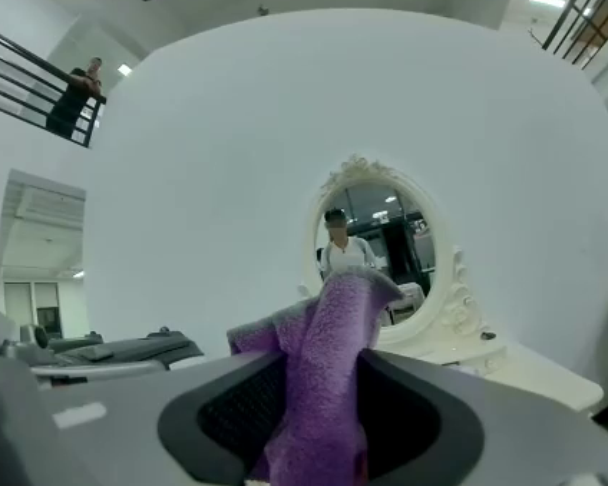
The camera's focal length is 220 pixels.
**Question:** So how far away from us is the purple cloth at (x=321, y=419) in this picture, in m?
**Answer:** ~0.08 metres

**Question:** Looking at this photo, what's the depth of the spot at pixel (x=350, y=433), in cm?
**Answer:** ~8 centimetres

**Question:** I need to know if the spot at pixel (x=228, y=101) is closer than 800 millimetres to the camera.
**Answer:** no

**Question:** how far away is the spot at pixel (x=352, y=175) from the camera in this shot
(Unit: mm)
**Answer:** ~805 millimetres

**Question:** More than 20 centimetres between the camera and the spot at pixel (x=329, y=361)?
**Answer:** no

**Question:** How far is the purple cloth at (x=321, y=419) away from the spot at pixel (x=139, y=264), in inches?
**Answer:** ~56 inches

